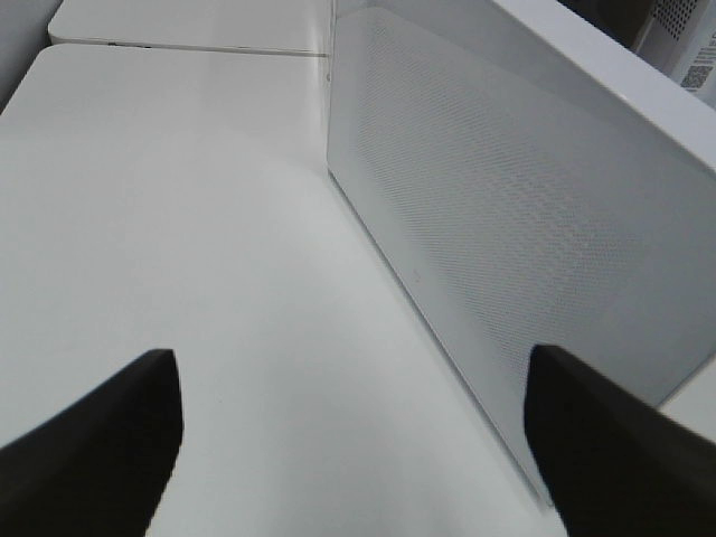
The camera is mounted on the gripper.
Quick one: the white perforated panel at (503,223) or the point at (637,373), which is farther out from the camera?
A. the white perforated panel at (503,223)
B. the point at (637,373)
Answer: A
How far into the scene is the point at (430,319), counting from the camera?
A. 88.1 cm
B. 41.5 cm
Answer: B
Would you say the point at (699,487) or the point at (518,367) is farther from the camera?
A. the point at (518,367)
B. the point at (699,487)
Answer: A
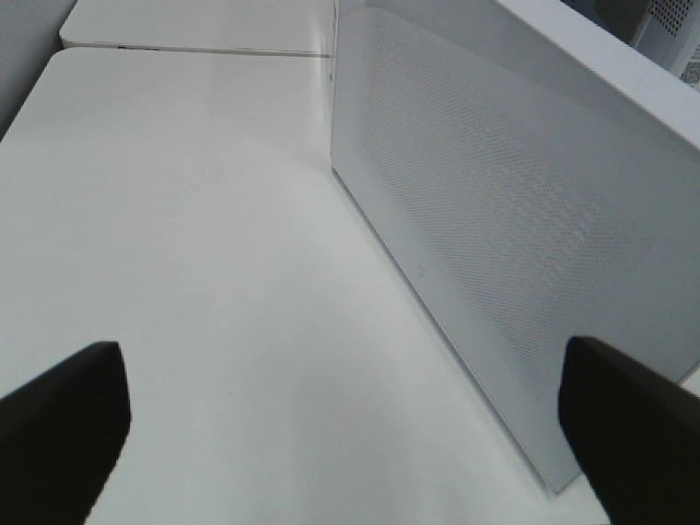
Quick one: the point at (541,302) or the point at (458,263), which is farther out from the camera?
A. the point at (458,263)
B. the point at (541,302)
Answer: A
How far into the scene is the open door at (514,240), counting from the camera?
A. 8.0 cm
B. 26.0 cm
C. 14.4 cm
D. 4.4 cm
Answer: B
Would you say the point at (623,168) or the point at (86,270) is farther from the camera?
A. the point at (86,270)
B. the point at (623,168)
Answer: A
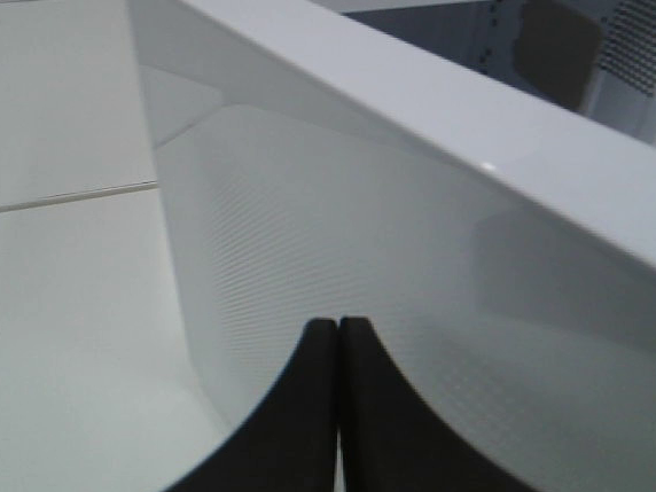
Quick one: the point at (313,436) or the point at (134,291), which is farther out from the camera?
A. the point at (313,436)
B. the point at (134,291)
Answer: B
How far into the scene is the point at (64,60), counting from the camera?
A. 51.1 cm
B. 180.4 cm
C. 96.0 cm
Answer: A
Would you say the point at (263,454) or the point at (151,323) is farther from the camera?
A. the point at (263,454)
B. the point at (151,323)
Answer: B
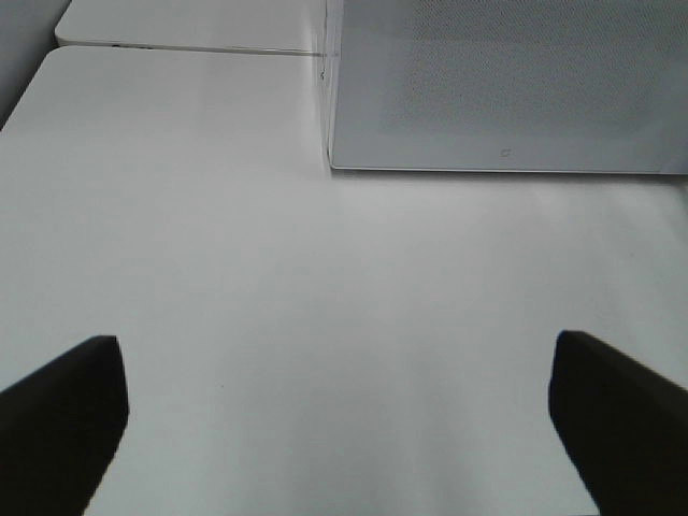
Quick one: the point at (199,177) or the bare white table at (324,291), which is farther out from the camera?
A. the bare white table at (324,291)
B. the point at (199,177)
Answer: B
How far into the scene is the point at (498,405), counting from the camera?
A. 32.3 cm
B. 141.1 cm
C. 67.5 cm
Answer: A
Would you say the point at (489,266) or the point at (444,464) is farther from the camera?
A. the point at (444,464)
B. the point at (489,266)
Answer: B
